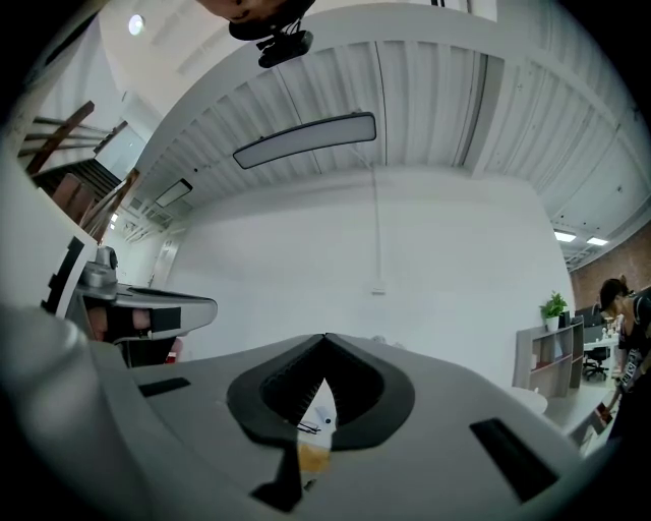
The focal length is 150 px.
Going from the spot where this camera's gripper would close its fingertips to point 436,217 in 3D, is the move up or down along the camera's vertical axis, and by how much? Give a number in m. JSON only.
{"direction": "up", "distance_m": 0.382}

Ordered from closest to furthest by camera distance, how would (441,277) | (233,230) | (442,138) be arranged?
1. (441,277)
2. (442,138)
3. (233,230)

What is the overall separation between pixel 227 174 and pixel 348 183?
1625 mm

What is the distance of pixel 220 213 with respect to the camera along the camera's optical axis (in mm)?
1969

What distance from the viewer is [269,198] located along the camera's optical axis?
1716 mm

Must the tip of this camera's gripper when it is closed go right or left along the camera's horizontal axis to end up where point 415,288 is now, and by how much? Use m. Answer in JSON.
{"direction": "right", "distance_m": 0.594}

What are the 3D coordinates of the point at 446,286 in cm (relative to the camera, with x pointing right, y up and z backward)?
(78.9, -18.2, -83.5)

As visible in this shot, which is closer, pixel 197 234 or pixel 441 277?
pixel 441 277

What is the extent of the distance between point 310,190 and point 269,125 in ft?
2.556

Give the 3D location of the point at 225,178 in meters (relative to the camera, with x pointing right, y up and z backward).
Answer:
(-1.392, 1.122, -1.787)

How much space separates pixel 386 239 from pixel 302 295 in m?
0.744

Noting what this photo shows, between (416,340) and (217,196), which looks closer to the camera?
(416,340)

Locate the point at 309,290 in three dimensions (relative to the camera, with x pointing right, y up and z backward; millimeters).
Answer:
(-108, -234, -1097)

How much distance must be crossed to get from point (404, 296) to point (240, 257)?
148.5cm

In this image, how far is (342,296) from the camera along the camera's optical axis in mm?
1015

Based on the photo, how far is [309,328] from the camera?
3.228 ft

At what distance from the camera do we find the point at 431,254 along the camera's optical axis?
94.5 centimetres

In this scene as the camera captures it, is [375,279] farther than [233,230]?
No

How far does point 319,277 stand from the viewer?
3.669 feet

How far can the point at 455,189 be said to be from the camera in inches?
42.75

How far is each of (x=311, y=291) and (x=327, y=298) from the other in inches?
5.00

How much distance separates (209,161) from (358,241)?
6.909 ft

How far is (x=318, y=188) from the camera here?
1.534 meters

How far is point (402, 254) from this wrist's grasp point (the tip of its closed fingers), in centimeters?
106.1

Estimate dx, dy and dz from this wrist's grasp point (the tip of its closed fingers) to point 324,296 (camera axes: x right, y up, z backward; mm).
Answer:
(10, -213, -942)

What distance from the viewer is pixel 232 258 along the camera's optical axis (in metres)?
1.475

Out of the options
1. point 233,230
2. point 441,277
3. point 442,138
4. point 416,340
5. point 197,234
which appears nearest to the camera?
point 416,340
